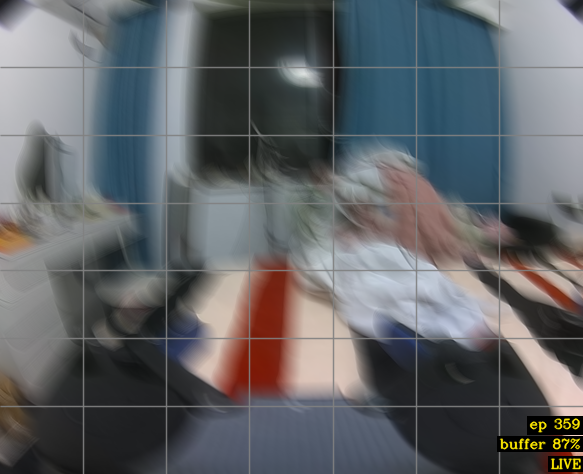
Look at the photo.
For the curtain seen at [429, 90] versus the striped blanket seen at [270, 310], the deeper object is the curtain.
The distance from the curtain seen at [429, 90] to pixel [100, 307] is 9.5 ft.
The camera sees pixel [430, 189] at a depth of 4.2 ft.
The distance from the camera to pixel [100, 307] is 5.4 ft.
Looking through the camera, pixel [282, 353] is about 1.3 ft away.
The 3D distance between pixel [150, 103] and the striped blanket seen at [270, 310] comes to 5.9 ft.
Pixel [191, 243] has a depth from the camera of 4.5 ft.
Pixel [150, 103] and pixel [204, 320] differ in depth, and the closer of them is pixel [204, 320].
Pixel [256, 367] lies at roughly 1.2 ft from the camera.
